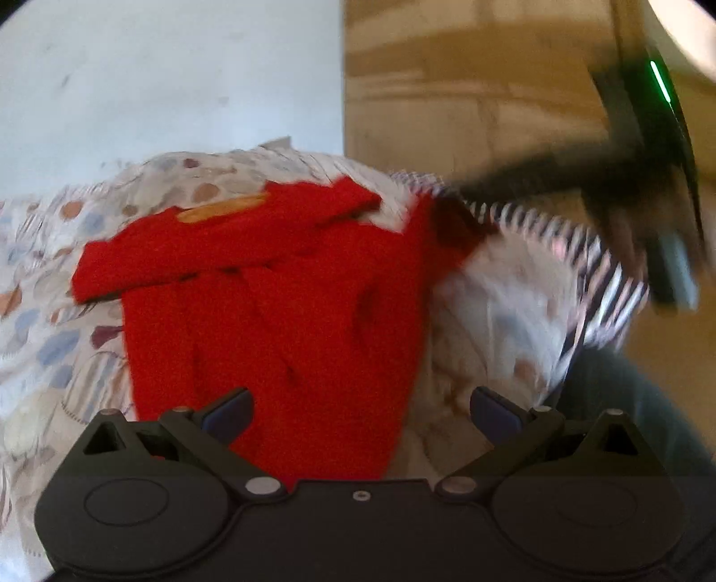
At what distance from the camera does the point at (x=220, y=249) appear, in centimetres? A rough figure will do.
Close to 36cm.
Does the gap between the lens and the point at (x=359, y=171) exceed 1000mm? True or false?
False
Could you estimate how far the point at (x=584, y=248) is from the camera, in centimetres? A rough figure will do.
Roughly 48cm from the viewpoint.
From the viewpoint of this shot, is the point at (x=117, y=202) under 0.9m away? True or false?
True
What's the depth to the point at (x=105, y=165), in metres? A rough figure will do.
Close to 1.07m.
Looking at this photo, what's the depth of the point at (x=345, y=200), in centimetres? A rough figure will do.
Close to 51cm.
